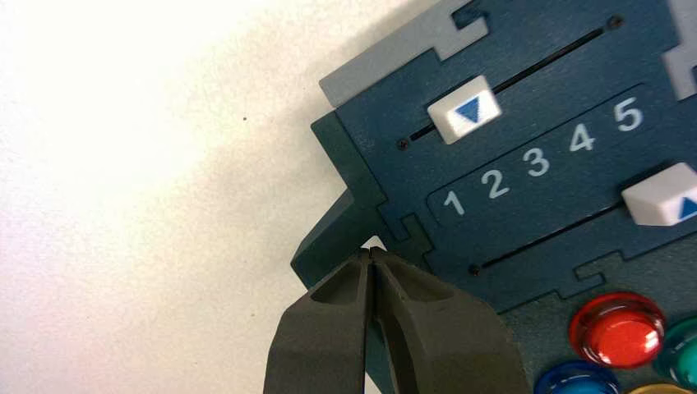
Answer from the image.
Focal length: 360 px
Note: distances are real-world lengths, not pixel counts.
how far pixel (x=507, y=371) from pixel (x=229, y=258) Somewhere around 20.3 cm.
10 cm — is pixel (x=282, y=249) closer than that to the camera? Yes or no? no
Quick one: depth of pixel (x=57, y=286)? Roughly 25.9 cm from the viewpoint.
